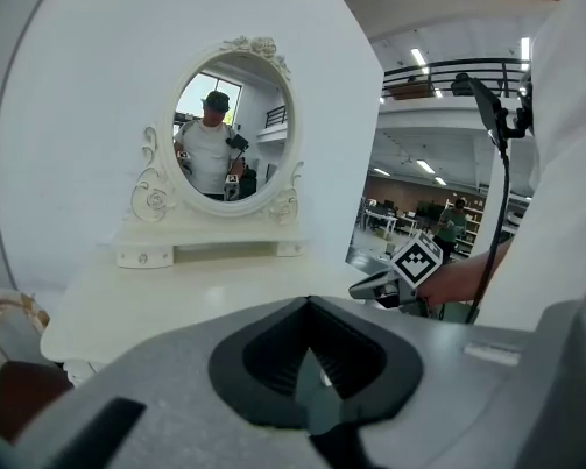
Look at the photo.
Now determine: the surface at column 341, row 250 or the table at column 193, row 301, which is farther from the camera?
the surface at column 341, row 250
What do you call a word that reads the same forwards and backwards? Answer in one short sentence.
It is called a palindrome.
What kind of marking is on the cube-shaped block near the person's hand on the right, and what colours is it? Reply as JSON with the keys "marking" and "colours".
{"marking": "square grid-like fiducial marker", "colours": ["black", "white"]}
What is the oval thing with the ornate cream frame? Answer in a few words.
A vanity mirror.
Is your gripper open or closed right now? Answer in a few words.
It looks closed.
